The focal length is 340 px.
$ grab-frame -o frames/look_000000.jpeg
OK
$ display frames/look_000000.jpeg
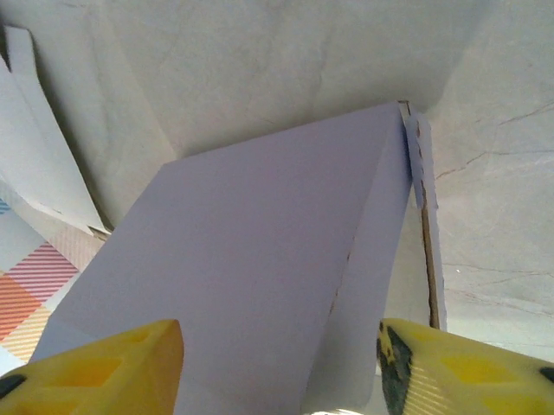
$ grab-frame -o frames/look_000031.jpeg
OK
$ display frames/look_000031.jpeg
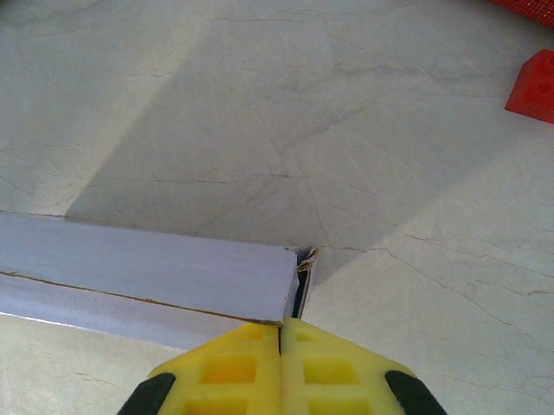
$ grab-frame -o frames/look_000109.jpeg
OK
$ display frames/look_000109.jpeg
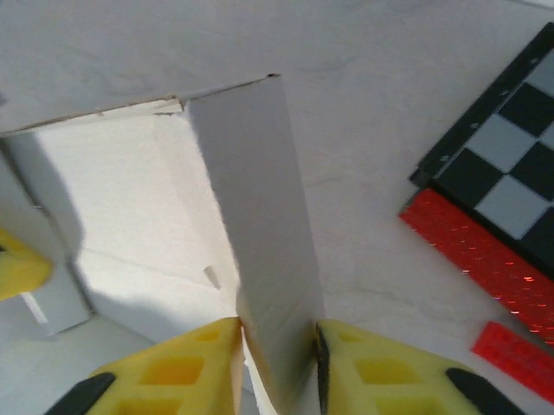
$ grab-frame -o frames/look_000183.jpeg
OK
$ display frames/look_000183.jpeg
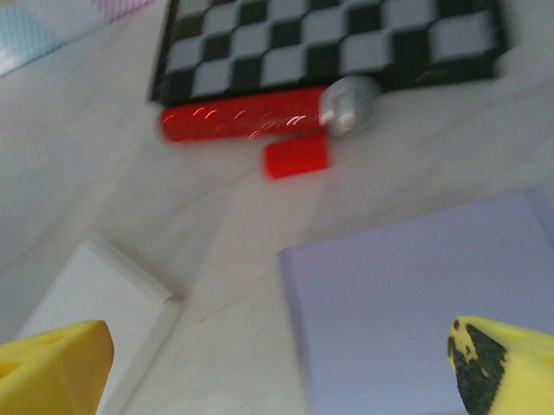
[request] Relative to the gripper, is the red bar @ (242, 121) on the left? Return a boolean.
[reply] true
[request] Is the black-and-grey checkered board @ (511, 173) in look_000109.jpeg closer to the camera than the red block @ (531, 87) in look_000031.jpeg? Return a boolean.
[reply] false
